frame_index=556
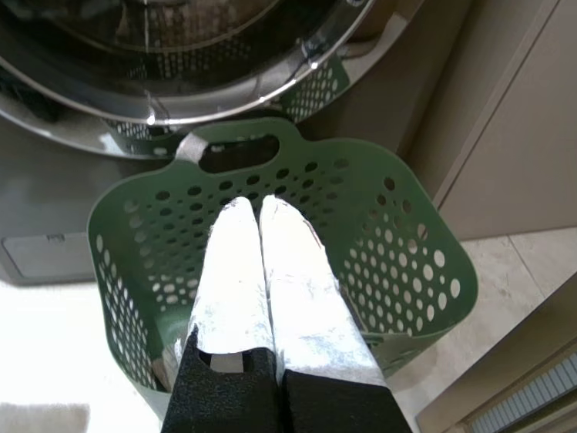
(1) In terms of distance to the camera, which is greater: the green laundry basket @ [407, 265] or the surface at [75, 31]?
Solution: the green laundry basket @ [407, 265]
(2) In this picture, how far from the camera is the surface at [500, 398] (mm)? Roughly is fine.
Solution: ~575mm
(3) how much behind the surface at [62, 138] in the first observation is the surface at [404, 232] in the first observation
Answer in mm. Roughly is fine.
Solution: ~119mm
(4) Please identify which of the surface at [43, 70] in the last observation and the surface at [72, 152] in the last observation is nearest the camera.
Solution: the surface at [43, 70] in the last observation
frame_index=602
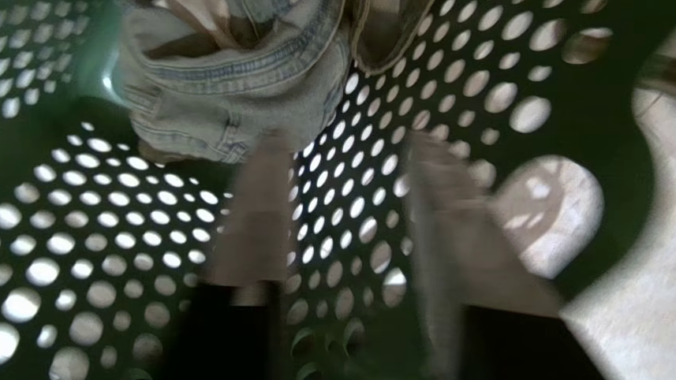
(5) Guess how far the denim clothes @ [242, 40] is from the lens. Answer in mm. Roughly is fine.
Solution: ~409mm
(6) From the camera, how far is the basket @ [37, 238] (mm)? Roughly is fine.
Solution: ~339mm
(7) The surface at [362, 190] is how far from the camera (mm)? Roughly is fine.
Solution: ~352mm
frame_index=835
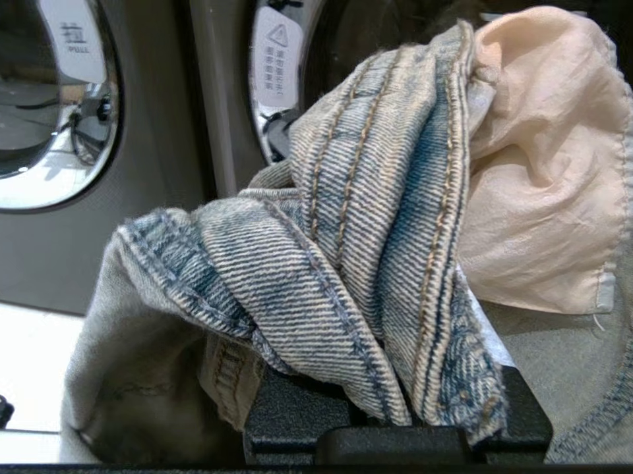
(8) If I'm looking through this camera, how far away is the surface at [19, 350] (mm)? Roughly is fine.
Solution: ~847mm
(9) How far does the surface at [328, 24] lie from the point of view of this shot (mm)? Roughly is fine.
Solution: ~405mm
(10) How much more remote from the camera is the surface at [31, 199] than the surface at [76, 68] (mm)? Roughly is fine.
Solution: ~149mm
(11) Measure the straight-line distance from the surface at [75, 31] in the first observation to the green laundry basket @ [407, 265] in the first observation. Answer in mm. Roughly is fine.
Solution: ~471mm
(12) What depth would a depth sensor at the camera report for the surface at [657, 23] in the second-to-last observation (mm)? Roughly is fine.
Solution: ~207mm
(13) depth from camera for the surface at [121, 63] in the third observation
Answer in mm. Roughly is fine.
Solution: ~509mm
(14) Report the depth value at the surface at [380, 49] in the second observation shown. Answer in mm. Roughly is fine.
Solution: ~415mm
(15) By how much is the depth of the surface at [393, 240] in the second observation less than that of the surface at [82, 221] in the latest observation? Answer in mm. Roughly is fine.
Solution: 401mm
